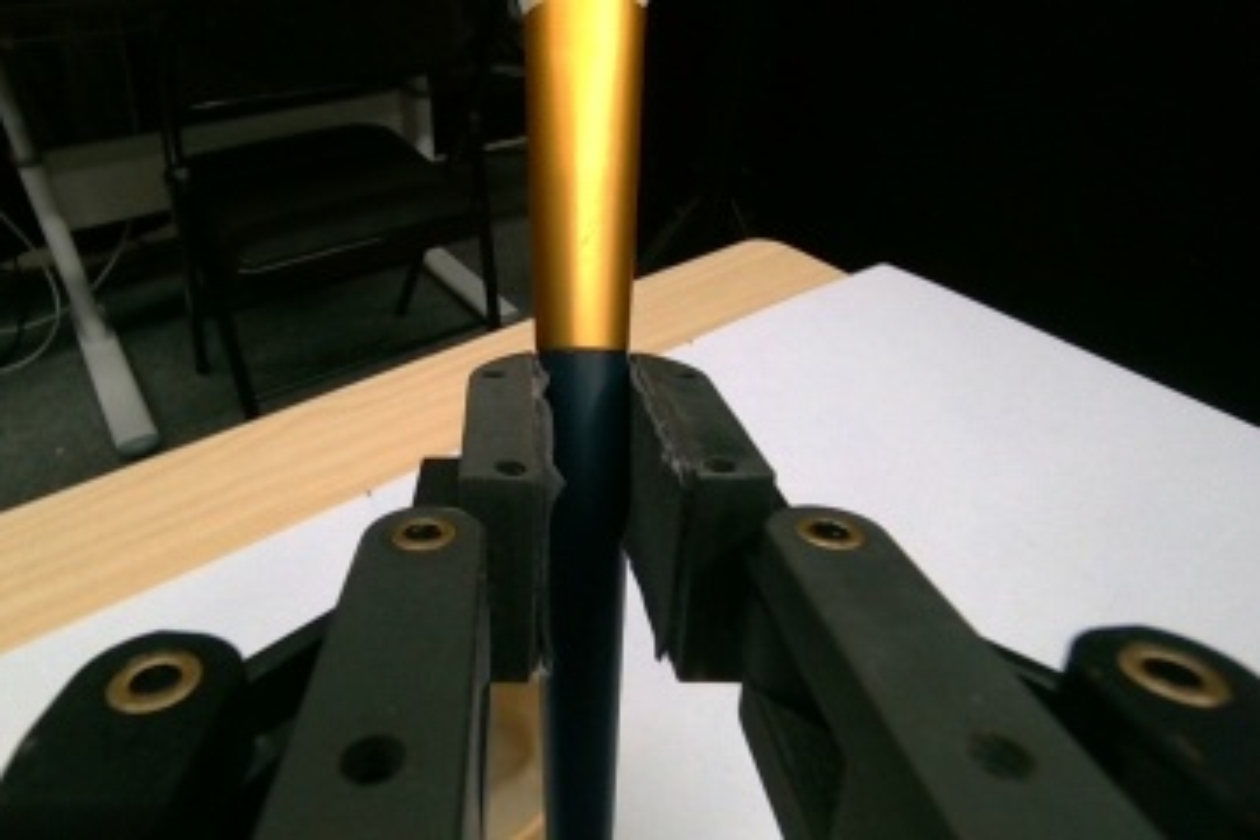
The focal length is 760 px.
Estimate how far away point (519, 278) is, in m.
1.737
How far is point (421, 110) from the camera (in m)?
1.497
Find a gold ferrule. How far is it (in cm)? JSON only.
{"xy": [586, 236], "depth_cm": 8.8}
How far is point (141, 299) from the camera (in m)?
1.649
